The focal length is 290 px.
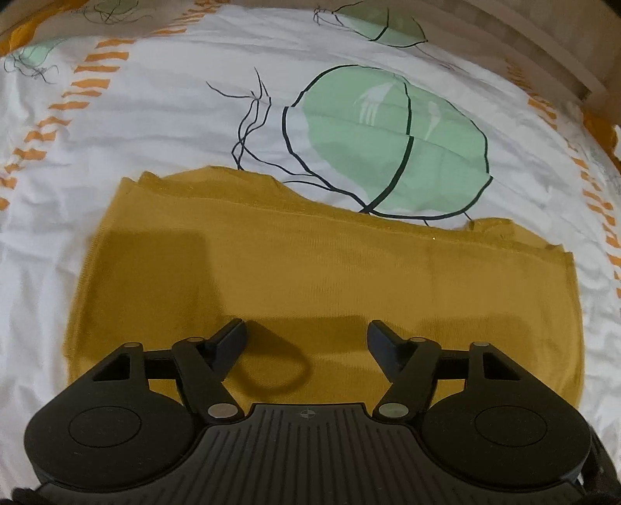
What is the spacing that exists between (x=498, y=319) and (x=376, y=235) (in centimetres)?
11.8

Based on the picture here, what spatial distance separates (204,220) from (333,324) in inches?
4.47

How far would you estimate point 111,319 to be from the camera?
0.476ft

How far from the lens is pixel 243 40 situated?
0.355 m

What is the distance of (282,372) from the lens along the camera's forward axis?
151mm

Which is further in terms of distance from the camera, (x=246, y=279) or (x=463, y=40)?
(x=463, y=40)

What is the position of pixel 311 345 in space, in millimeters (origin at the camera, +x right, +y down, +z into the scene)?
(2, 49, 162)

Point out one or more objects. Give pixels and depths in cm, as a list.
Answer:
- mustard-yellow knitted garment [271,272]: 18.5 cm
- bed cover [174,116]: 26.1 cm

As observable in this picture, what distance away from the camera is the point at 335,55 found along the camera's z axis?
327 mm

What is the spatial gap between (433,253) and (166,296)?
7.46 inches

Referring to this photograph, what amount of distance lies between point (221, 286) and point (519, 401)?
0.162m

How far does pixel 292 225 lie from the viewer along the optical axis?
206 millimetres

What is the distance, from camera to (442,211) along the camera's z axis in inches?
9.60

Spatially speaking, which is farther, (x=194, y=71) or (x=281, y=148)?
(x=194, y=71)

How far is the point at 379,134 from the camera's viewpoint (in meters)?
0.274

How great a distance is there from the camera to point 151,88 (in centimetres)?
28.1

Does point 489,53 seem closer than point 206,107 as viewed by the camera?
No

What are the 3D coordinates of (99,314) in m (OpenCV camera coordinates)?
(-0.128, 0.033, 0.144)
